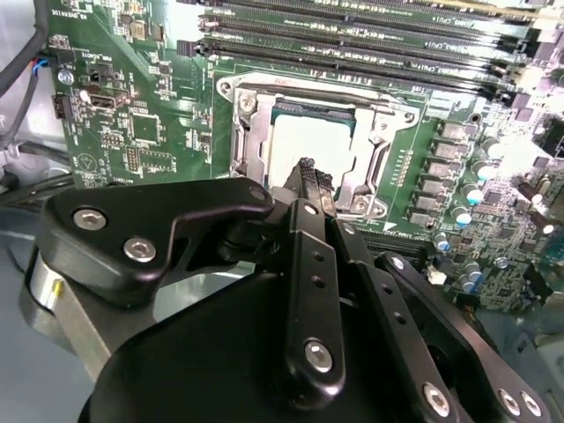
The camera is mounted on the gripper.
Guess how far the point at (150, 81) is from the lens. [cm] It's roughly 18.2 cm from the lens.
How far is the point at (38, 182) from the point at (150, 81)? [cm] Best guess: 12.0 cm.
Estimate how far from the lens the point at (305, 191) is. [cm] It's about 13.7 cm away.
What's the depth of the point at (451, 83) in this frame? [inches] 6.4 in from the camera.
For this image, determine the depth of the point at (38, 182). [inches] I'd estimate 9.3 in.
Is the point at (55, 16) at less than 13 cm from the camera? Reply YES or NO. NO
